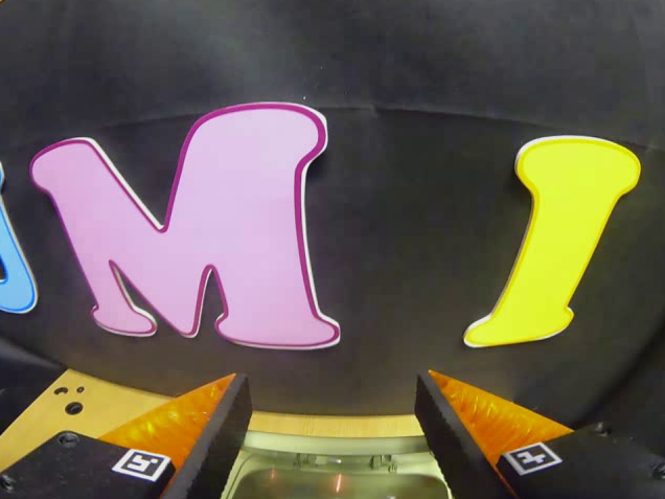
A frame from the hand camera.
Question: From the camera, how far is the surface at column 100, row 366? Answer in a sentence.
Answer: The surface at column 100, row 366 sits 51.7 centimeters from the camera.

Question: Please verify whether the lens is less than 14 centimeters from the surface at column 445, row 445. Answer yes or no.
Answer: Yes

Question: Say the depth of the surface at column 557, row 384. Answer in a sentence.
Answer: The camera is separated from the surface at column 557, row 384 by 45.2 centimeters.

Question: Any idea how far the surface at column 564, row 69 is from the surface at column 109, row 25? Answer in a sentence.
Answer: A string stretched from the surface at column 564, row 69 to the surface at column 109, row 25 would measure 42.6 centimeters.

Question: Camera distance of the surface at column 399, row 248? Answer in a sentence.
Answer: The z-distance from the camera to the surface at column 399, row 248 is 30.6 centimeters.

Question: what is distance between the surface at column 100, row 366 and the surface at column 326, row 107
Answer in a sentence.
Answer: The actual distance between the surface at column 100, row 366 and the surface at column 326, row 107 is close to 66.4 centimeters.

